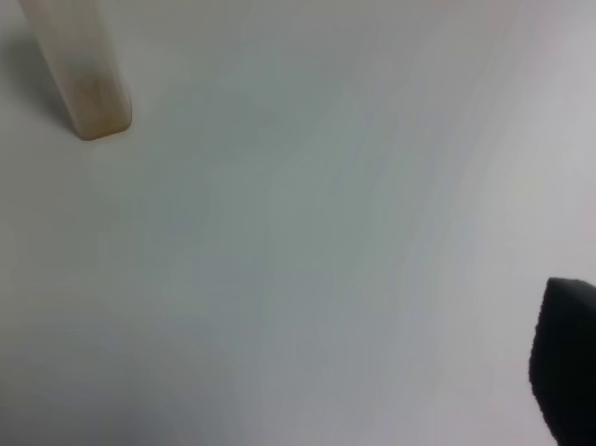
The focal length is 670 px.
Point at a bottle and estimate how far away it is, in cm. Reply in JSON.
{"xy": [91, 77], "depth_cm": 39.9}
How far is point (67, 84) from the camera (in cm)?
40.1
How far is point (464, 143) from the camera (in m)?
0.417
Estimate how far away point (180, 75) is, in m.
0.461
